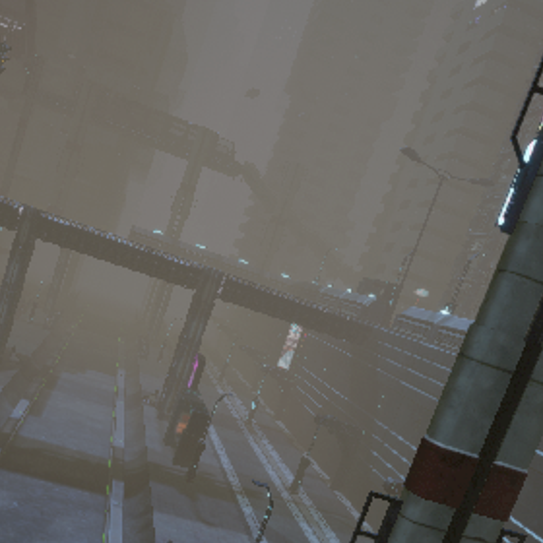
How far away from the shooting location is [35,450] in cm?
3350

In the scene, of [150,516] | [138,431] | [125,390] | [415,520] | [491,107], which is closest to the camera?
[415,520]

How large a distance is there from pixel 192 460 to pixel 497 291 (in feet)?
84.3

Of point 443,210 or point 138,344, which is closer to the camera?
point 138,344

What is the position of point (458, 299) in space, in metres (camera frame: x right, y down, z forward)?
(17.51, 3.34, 61.86)

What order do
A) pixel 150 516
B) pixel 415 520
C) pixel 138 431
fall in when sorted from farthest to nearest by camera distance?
1. pixel 138 431
2. pixel 150 516
3. pixel 415 520

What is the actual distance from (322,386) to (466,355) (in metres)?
42.1

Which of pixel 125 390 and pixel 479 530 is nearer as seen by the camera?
pixel 479 530

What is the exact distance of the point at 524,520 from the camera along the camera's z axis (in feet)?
88.5

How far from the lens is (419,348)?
4082 cm

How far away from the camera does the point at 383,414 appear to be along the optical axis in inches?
1665

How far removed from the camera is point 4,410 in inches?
1487

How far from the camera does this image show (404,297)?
269 ft

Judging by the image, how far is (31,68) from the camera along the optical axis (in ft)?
264

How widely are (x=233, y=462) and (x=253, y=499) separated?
620 centimetres

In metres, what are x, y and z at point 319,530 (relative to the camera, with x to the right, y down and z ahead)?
(2.67, 14.93, 33.96)

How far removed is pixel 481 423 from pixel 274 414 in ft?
173

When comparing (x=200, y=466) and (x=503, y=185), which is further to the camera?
(x=503, y=185)

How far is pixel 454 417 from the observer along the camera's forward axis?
12.2 m

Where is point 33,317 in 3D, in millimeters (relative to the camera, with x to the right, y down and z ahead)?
(-28363, 5741, 71119)

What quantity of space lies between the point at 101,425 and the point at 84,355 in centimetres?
2343

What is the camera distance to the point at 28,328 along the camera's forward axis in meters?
62.9

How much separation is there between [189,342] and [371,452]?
50.1ft
